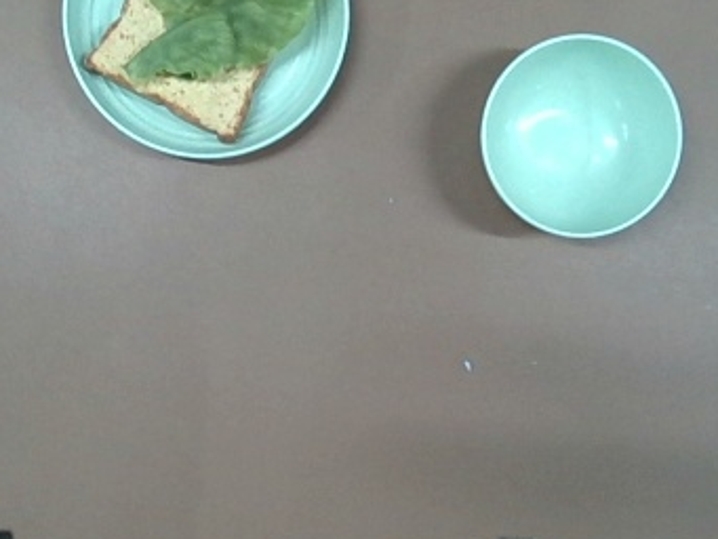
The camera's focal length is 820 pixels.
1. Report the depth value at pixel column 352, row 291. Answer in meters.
The depth is 0.597m.
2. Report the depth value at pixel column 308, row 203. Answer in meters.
The depth is 0.593m.
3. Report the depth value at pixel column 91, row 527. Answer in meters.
The depth is 0.587m.
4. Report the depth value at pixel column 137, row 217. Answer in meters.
The depth is 0.583m.
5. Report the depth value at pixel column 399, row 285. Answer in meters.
The depth is 0.599m.
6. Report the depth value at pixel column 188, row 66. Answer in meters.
The depth is 0.546m.
